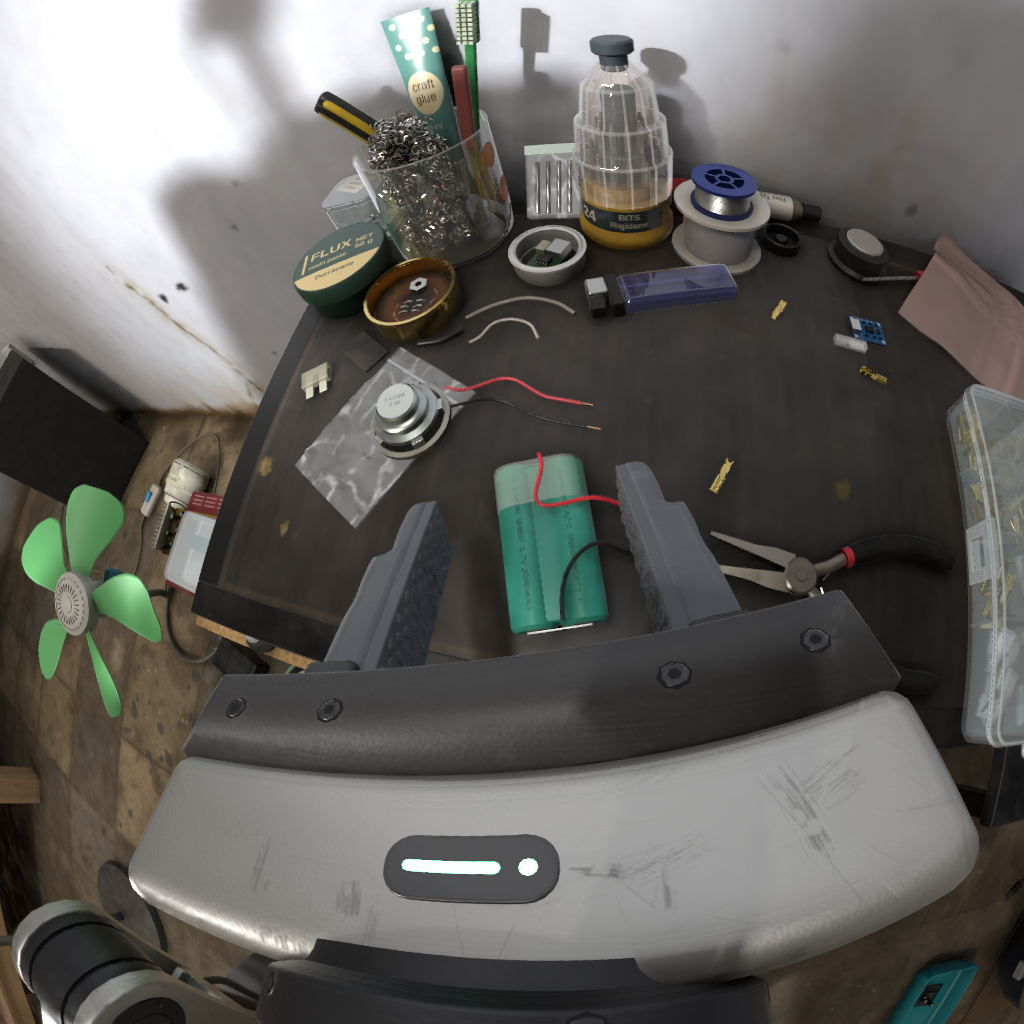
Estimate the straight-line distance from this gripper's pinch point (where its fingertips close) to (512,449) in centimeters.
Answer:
6.3

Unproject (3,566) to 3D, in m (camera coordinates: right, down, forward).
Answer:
(-1.635, 0.175, 0.846)

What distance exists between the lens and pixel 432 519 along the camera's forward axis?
0.144m

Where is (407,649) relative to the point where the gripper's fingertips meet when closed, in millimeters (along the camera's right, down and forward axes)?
(-31, 33, -48)

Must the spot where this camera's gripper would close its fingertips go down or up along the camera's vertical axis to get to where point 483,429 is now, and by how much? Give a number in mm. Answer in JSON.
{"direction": "up", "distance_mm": 38}

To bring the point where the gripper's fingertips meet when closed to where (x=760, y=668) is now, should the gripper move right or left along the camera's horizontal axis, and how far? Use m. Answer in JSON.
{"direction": "right", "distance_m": 0.026}

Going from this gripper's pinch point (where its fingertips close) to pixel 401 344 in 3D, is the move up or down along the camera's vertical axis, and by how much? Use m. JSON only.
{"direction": "up", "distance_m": 0.094}

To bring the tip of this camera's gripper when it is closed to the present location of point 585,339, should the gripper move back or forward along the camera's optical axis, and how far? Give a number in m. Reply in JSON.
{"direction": "forward", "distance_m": 0.070}

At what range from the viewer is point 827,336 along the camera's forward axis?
195mm

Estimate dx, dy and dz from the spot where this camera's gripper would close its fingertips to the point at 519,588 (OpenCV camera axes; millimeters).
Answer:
(-3, 29, 17)

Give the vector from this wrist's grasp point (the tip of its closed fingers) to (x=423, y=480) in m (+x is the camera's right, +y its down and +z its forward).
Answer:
(-0.047, -0.014, 0.061)

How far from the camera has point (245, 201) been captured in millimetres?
289

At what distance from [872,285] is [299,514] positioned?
1.168 ft

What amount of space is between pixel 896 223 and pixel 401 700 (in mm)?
394

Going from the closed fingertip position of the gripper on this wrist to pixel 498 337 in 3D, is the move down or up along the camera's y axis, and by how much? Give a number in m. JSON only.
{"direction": "up", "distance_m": 0.091}

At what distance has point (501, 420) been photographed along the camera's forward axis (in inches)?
8.50

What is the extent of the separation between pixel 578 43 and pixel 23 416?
3.195 ft

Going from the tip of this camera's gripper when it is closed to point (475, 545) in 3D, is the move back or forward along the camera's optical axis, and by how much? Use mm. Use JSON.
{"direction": "forward", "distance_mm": 45}

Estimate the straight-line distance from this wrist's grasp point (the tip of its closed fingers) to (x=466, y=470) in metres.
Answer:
0.066

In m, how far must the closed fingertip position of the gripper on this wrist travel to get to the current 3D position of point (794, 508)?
0.115
